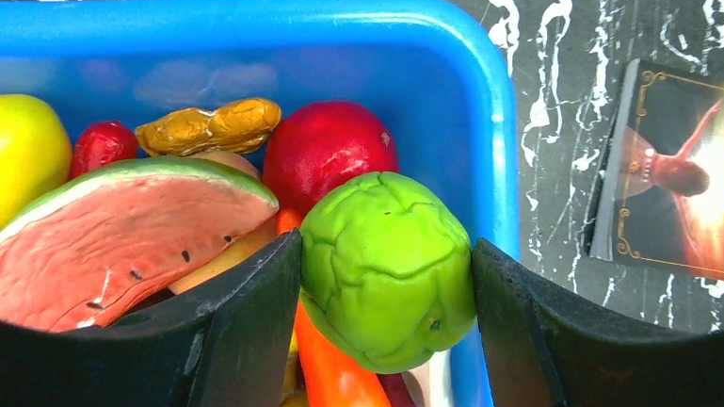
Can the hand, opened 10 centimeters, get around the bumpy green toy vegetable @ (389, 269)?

yes

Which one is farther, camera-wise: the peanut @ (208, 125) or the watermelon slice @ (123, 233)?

the peanut

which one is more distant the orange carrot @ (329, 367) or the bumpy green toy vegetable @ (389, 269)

the orange carrot

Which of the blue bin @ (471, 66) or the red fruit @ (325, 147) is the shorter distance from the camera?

the blue bin

